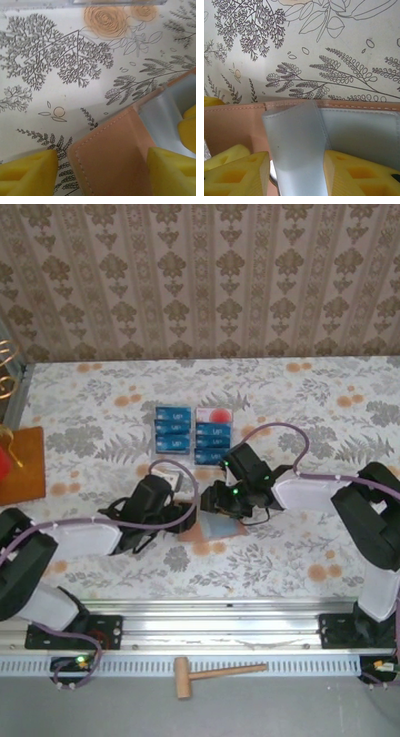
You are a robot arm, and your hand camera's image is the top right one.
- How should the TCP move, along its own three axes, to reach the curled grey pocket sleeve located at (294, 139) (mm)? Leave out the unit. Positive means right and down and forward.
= [-2, -12, +3]
